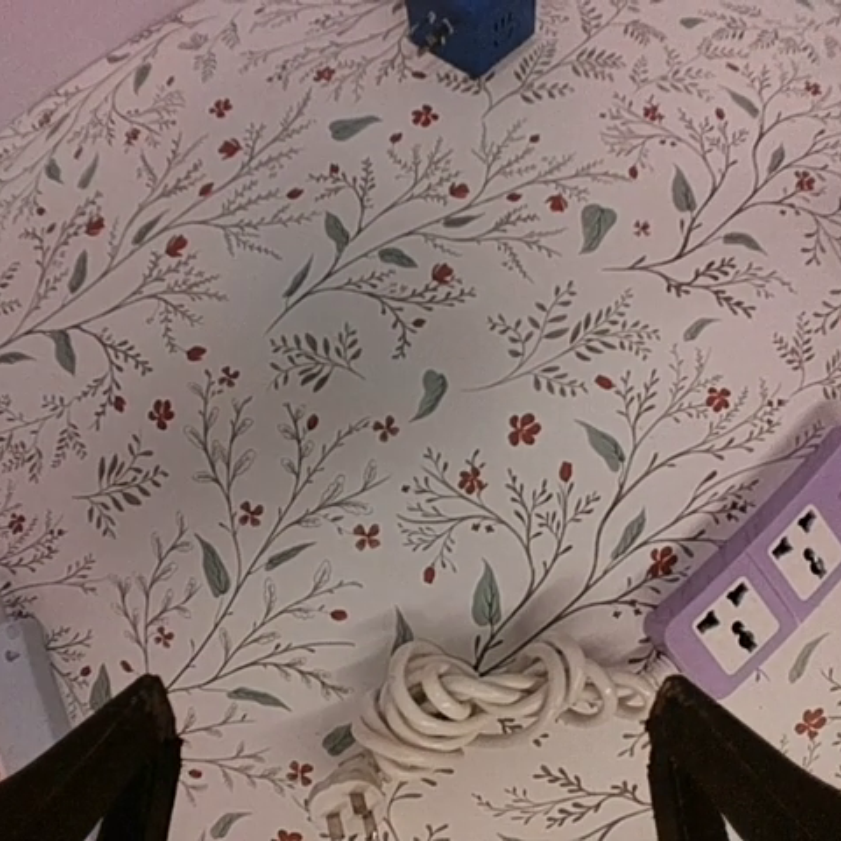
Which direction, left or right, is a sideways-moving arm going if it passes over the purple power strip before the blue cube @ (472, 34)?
left
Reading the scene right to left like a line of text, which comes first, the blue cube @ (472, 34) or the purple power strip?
the purple power strip
